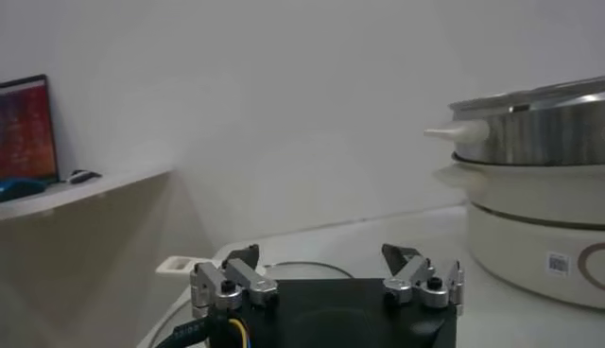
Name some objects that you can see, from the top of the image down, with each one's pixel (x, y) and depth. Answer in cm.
white electric steamer pot: [529, 165], 29.6 cm
blue computer mouse: [10, 189], 46.1 cm

